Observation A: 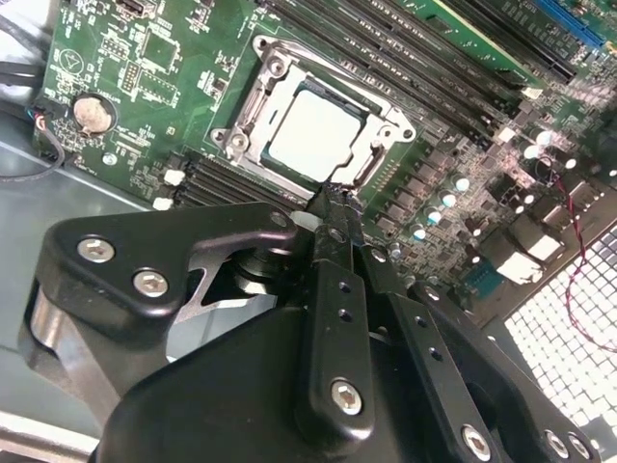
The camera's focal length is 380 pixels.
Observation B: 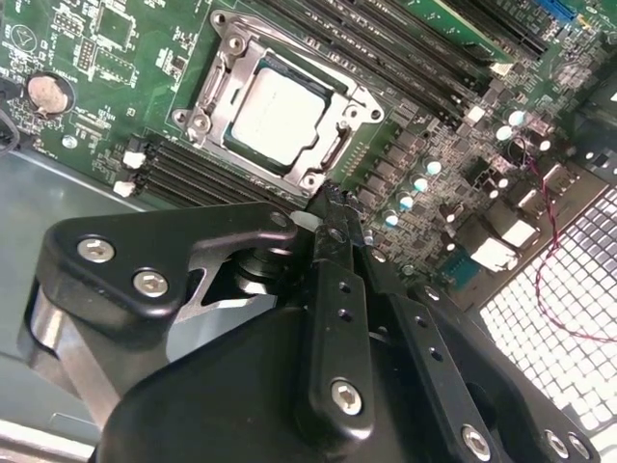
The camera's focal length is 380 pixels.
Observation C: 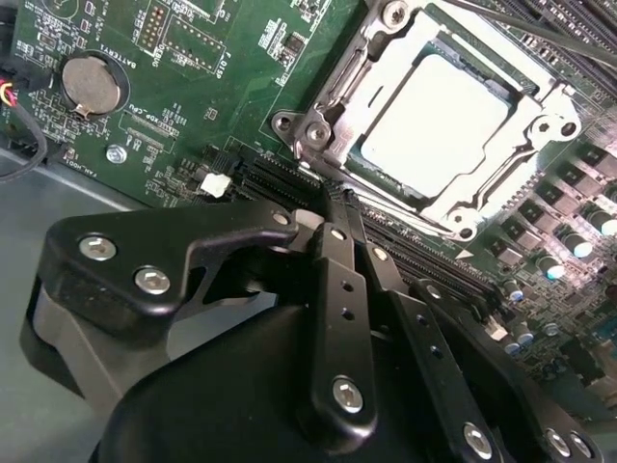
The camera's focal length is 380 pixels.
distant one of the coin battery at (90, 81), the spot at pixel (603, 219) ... The spot at pixel (603, 219)
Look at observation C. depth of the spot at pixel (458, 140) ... 0.141 m
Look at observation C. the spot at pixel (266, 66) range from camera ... 0.136 m
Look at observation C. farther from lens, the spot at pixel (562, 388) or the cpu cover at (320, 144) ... The spot at pixel (562, 388)
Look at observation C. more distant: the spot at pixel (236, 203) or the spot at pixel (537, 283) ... The spot at pixel (537, 283)
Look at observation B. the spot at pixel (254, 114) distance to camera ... 0.205 m
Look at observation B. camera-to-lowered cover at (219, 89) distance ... 0.201 m
